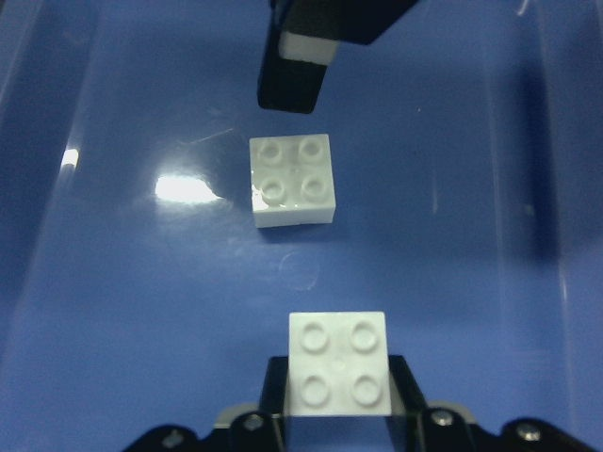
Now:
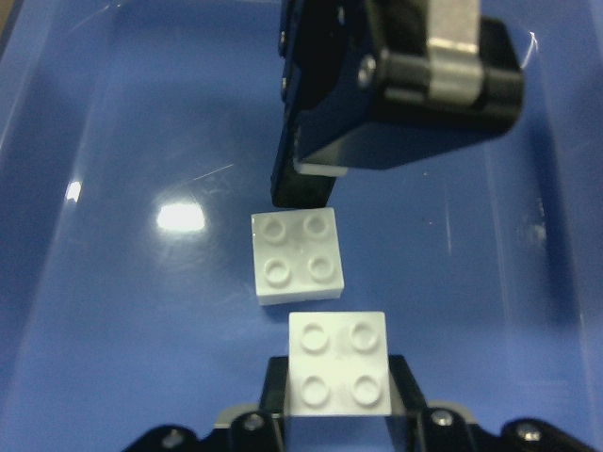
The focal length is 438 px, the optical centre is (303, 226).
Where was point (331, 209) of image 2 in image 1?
[325, 135]
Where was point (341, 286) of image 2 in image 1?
[333, 207]
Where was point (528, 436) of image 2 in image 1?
on the gripper
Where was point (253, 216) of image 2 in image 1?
[251, 141]
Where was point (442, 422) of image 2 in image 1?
on the gripper
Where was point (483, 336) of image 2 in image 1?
[468, 262]
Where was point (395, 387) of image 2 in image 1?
on the gripper
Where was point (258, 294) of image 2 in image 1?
[254, 211]
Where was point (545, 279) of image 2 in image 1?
[529, 211]
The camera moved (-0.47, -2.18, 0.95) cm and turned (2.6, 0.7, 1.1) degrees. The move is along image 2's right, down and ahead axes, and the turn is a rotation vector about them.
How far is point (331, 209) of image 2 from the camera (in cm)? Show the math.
In image 1: (325, 135)
Lens distortion: small
With the camera's turn undone = (325, 135) rotated by (-2.6, -0.7, -1.1) degrees = (318, 155)
Disparity in y = 155 - 209 = -54 px
Pixels from centre = 155 - 226 = -71 px
Depth = (focal length * move down - pixels from centre * move ahead) / disparity = (438 * (-2.18) - (-71) * 0.95) / (-54) = (-954.84 - (-67.45)) / (-54) = -887.39 / (-54) = 16.4 cm
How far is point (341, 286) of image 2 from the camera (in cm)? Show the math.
In image 1: (333, 207)
Lens distortion: small
With the camera's turn undone = (333, 207) rotated by (-2.6, -0.7, -1.1) degrees = (327, 226)
Disparity in y = 226 - 286 = -60 px
Pixels from centre = 226 - 226 = 0 px
Depth = (focal length * move down - pixels from centre * move ahead) / disparity = (438 * (-2.18) - 0 * 0.95) / (-60) = (-954.84 - 0) / (-60) = -954.84 / (-60) = 15.9 cm
